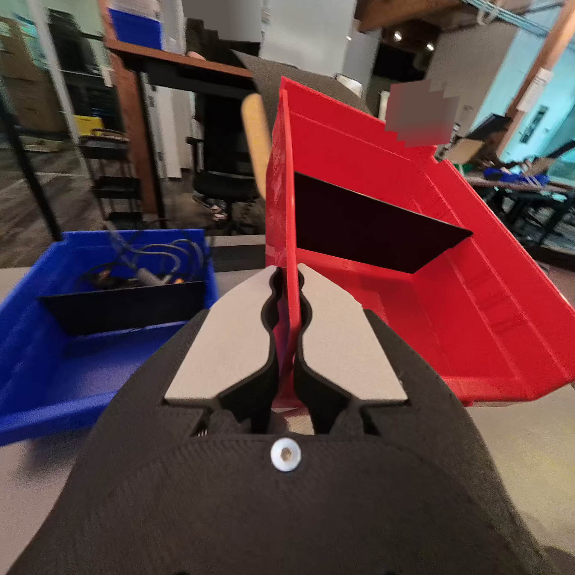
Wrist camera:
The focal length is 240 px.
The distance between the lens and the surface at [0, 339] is 239 millimeters.
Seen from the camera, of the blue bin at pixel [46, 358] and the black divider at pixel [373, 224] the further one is the blue bin.
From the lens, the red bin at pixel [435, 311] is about 254 millimeters away.
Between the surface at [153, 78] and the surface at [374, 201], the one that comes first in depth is the surface at [374, 201].
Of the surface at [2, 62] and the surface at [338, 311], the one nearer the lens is the surface at [338, 311].
